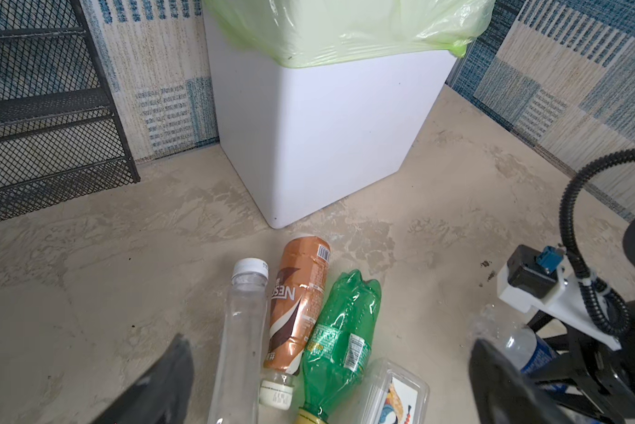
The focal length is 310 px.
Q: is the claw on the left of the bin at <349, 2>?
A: Yes
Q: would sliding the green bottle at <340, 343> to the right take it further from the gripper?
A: Yes
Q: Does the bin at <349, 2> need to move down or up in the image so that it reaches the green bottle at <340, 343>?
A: down
